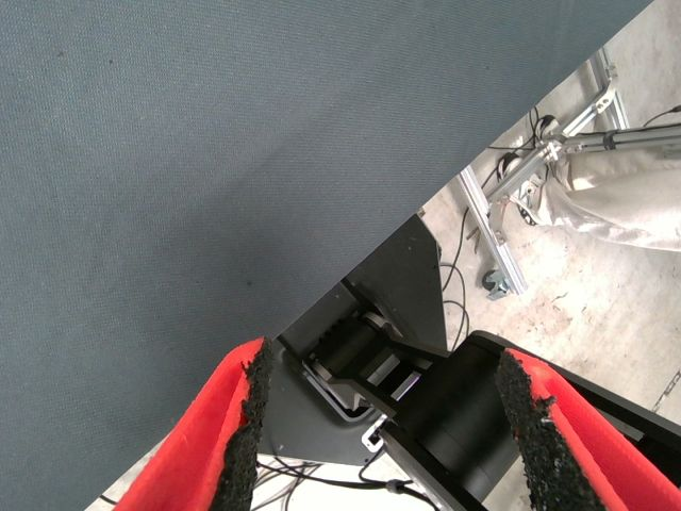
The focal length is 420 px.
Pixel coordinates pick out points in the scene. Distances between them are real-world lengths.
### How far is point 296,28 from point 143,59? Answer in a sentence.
Taking depth into account, point 296,28 and point 143,59 are 0.059 m apart.

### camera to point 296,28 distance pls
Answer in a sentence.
Point 296,28 is at a depth of 0.163 m.

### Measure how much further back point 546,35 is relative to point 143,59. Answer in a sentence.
Seen from the camera, point 546,35 lies further off than point 143,59 by about 0.078 m.

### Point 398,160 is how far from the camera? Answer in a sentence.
The estimated depth of point 398,160 from the camera is 0.193 m.

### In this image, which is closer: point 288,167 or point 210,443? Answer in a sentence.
Between point 210,443 and point 288,167, the nearer to the camera turns out to be point 210,443.

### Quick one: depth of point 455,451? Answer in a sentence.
From the viewpoint of this photo, point 455,451 is 0.418 m away.

